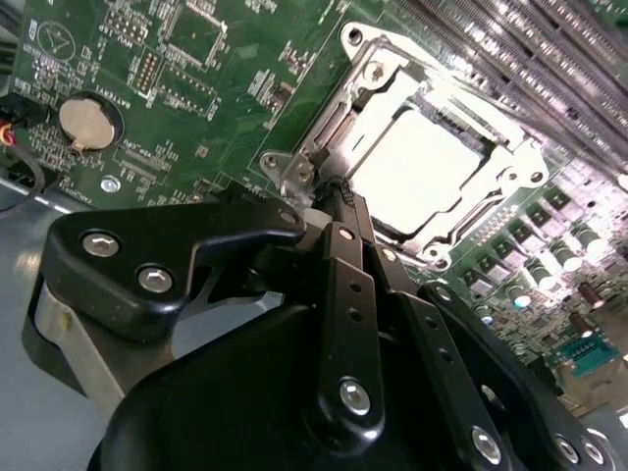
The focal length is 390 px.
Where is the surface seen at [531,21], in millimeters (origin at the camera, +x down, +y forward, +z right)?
(-70, 126, 72)

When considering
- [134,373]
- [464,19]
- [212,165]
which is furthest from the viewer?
[212,165]

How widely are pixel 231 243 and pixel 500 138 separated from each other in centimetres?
11.6

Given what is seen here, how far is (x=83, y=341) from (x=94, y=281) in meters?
0.012

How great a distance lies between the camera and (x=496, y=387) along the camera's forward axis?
3.78 inches

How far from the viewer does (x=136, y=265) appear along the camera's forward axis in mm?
74

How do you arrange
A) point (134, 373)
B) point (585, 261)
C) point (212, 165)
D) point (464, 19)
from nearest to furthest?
point (134, 373) → point (464, 19) → point (212, 165) → point (585, 261)

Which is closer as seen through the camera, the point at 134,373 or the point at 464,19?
the point at 134,373

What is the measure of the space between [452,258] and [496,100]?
76 mm

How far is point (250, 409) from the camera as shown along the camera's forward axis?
63 mm

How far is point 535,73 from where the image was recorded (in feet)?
0.446

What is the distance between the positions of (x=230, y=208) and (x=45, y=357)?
0.053m

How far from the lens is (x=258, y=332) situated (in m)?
0.079

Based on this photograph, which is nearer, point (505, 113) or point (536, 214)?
point (505, 113)

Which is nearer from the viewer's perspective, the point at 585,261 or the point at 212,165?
the point at 212,165

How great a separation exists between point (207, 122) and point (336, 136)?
0.164 ft

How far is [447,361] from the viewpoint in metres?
0.084

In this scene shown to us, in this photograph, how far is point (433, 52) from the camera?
0.134 metres

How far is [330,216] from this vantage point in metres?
0.142

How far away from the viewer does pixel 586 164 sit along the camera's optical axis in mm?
159

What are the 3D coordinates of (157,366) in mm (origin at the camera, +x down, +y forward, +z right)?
(24, 70, -28)

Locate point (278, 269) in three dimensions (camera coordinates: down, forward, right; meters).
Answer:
(0.011, 0.113, -0.010)

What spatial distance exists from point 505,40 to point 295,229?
0.096 m
